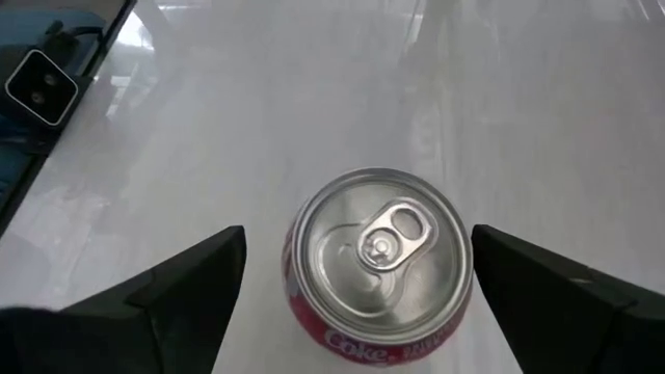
(1) Tell me how far into the scene the can at (379, 259) sits, measured from the camera. Tell me briefly.
Solution: 3.9 inches, roughly.
